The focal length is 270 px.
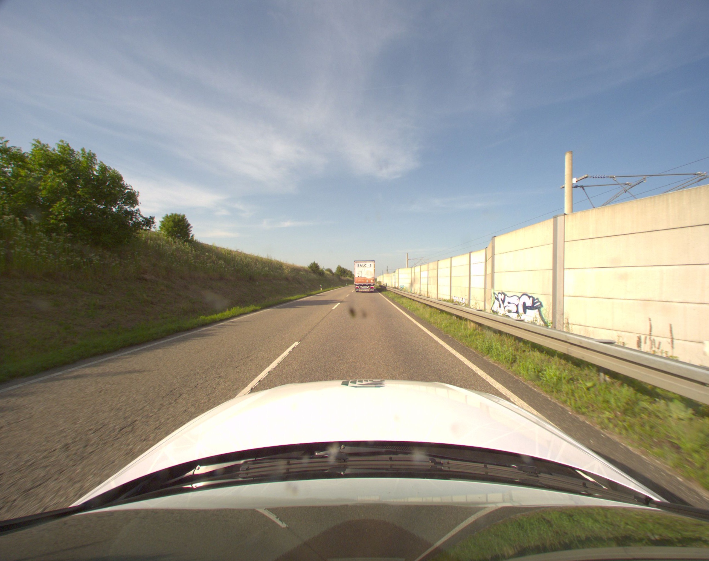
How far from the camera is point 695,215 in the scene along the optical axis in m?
7.02

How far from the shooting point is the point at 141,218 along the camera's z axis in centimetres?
1445

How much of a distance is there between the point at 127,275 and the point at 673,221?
20.3 metres

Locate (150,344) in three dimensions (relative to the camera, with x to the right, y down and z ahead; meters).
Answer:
(-5.34, 1.65, 6.78)

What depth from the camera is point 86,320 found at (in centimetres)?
866

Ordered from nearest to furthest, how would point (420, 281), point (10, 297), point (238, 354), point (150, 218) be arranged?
point (238, 354) < point (10, 297) < point (150, 218) < point (420, 281)

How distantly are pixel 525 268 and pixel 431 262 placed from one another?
24.3 metres

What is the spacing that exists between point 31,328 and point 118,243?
24.5 feet

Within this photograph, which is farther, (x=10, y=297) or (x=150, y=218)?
(x=150, y=218)

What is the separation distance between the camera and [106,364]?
5.06 m

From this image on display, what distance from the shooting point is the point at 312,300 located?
70.1 feet

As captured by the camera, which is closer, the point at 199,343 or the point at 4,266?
the point at 199,343

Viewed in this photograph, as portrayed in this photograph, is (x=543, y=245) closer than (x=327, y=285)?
Yes

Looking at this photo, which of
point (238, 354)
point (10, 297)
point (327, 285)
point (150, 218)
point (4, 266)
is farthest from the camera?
point (327, 285)

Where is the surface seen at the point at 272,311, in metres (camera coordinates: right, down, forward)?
(-4.62, 1.69, 14.11)

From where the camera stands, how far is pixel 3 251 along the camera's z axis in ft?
27.4

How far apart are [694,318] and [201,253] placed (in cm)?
2702

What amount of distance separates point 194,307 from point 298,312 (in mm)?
5643

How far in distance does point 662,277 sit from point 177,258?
78.7 feet

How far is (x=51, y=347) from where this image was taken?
6959 mm

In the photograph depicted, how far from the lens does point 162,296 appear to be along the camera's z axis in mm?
12976

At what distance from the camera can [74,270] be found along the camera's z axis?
1045 cm

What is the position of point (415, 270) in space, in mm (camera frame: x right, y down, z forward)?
(9993, -1501, 47645)
